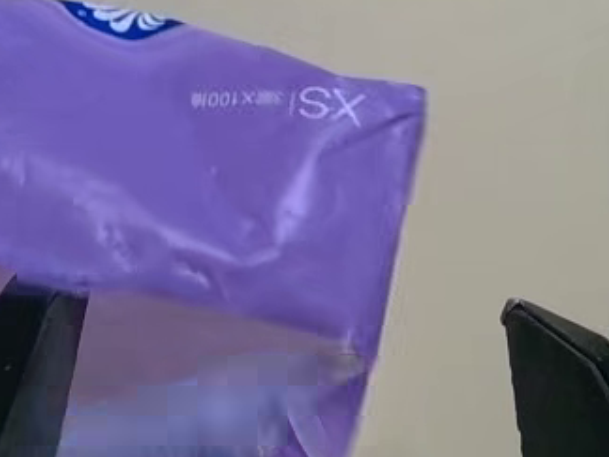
| camera depth of pixel (46, 303) | 3 in |
| true distance pixel (34, 53) to pixel (579, 153) | 6 in |
| pixel (376, 290) z distance from camera | 4 in |
| farther from viewpoint pixel (579, 153) vs pixel (109, 102) | Pixel (579, 153) |
| real distance pixel (46, 303) to pixel (224, 61) | 2 in |
| depth at pixel (224, 61) | 5 in |
| pixel (376, 290)–pixel (109, 102) distance | 2 in |
| distance camera to pixel (91, 175) | 4 in |
